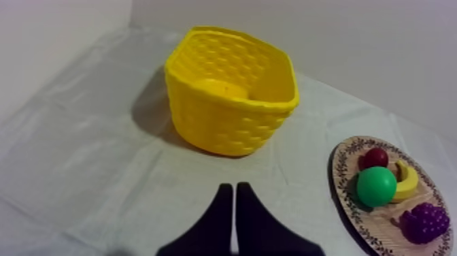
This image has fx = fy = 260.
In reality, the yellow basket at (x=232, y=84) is 175mm wide.
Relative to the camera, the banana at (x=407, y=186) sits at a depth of 379mm.
